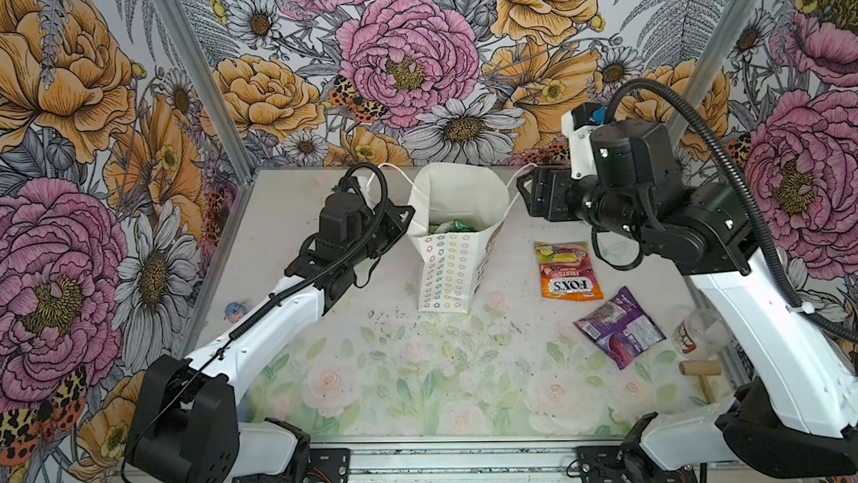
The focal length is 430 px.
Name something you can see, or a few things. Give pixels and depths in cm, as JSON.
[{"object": "purple snack packet", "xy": [621, 327], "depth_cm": 89.2}]
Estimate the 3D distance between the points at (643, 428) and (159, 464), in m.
0.66
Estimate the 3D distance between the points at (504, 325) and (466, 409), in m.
0.20
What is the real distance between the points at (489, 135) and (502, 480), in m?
0.81
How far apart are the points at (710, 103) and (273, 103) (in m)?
1.09
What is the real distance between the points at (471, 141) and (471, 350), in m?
0.58
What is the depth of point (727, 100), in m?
0.97
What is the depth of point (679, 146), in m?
1.16
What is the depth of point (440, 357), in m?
0.89
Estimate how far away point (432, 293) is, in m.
0.90
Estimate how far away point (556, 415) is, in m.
0.82
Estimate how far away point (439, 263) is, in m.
0.82
